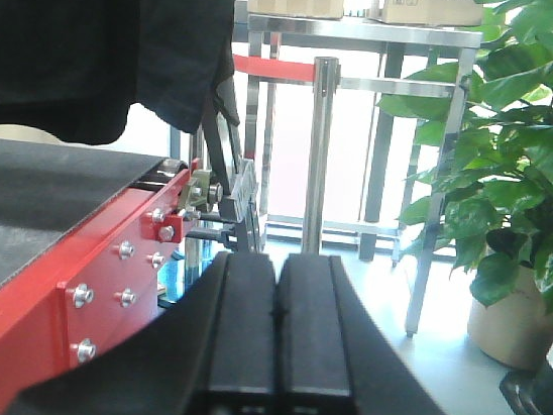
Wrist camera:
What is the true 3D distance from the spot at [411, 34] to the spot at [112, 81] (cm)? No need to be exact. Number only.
99
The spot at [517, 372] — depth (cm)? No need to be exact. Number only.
148
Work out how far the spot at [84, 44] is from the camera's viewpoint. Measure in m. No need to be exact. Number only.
0.44
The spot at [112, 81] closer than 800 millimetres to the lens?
yes
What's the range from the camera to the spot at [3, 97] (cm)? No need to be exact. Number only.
45
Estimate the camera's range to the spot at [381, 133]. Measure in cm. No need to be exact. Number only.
190
